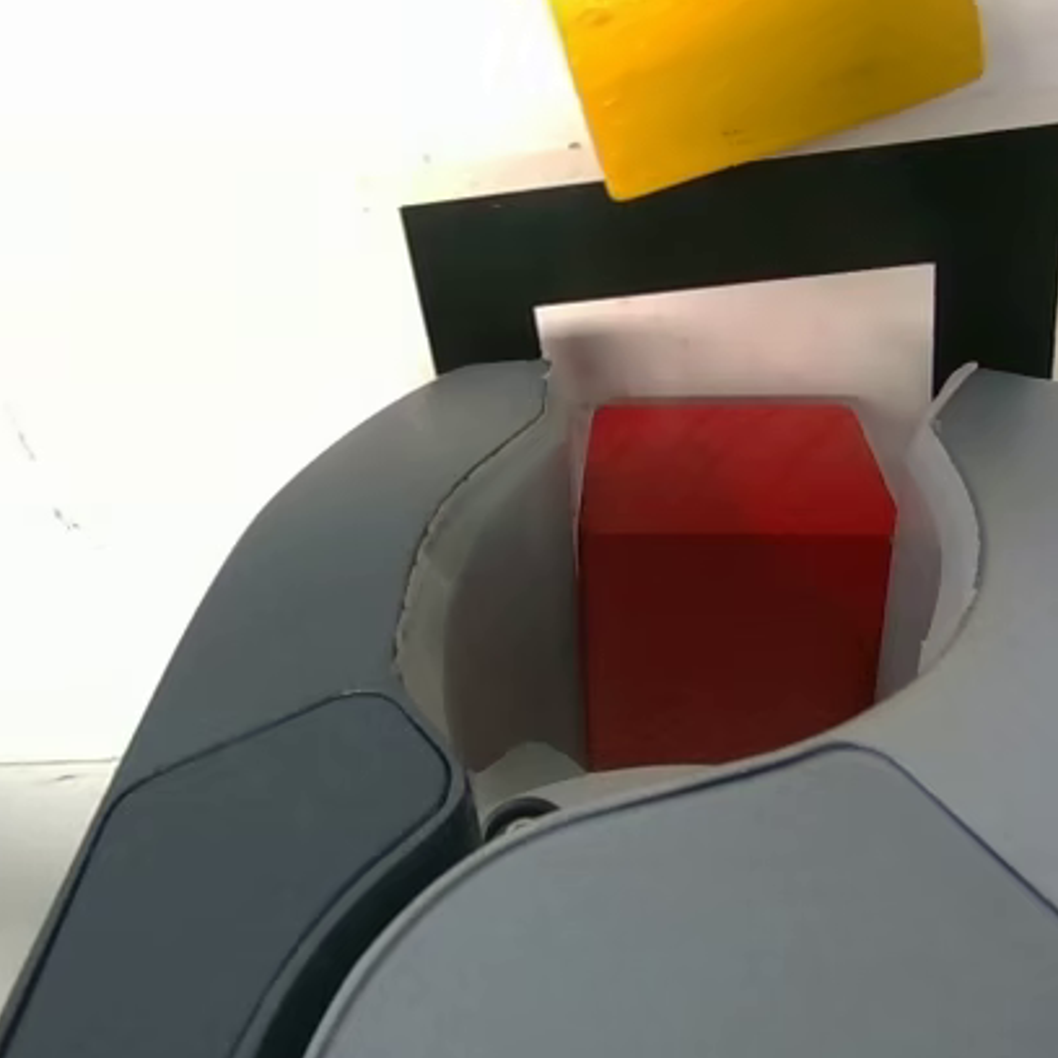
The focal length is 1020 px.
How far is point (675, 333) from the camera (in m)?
0.161
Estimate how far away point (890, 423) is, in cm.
16.5
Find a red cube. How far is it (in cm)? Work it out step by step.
Position in the image: (737, 519)
Edge pixels: (582, 586), (885, 586)
Apparent size = 885 − 582 = 303 px
Physical size ≈ 3.8 cm
Distance from the camera = focal length × physical size / apparent size = 1020 × 3.8 / 303 = 12.8 cm
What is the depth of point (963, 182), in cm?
14.6
